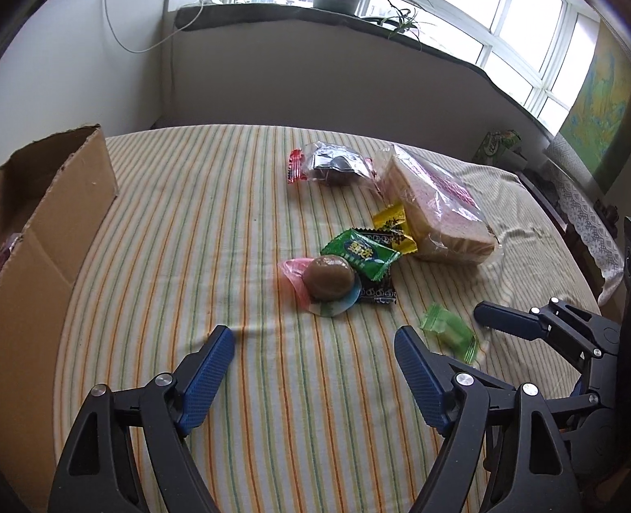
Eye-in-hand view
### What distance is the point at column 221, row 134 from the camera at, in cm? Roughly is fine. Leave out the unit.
23

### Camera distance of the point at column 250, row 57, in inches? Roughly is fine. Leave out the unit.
18

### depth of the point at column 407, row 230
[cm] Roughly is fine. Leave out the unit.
17

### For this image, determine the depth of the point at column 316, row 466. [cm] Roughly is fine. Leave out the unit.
8

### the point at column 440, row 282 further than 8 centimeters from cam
yep

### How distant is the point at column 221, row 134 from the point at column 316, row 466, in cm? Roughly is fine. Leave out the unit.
28

